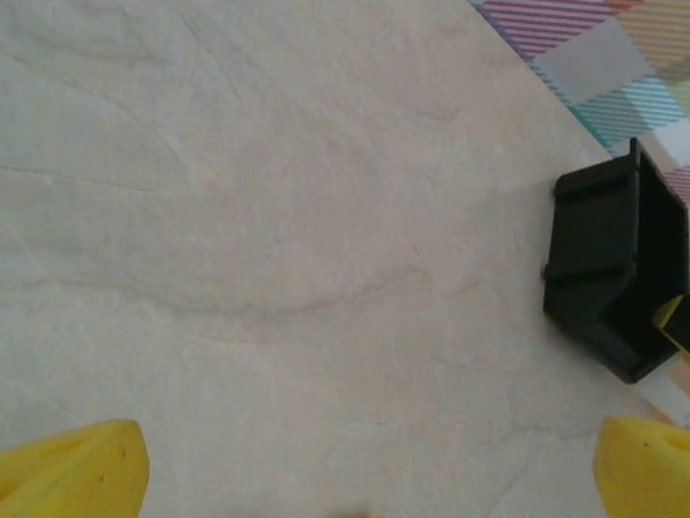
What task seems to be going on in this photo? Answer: It isn't clear, but the gripper may be about to move something into or out of the black container.
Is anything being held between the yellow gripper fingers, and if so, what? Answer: No object can be seen held between the gripper fingers.
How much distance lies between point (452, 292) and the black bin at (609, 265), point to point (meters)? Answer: 0.132 metres
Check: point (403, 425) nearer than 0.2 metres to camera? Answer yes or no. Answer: no
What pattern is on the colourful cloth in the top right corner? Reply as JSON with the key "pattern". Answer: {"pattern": "checked"}
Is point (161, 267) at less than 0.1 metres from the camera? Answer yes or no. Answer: no
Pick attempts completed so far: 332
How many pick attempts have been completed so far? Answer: So far, 332 pick attempts have been completed.
